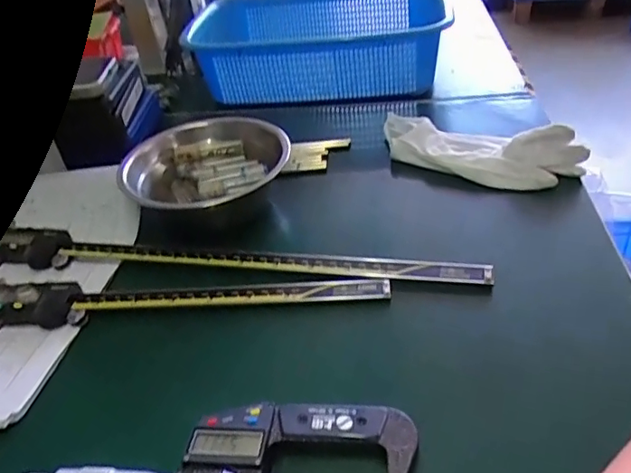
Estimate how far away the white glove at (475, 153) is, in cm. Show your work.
Edges: (386, 140), (590, 153)
True size ≈ 17.9 cm
Size in pixels = √((590 − 386)² + (153 − 140)²) = 204 px
Focal length ≈ 550 px
Distance from the camera = focal length × true size / size in pixels = 550 × 17.9 / 204 = 48.3 cm
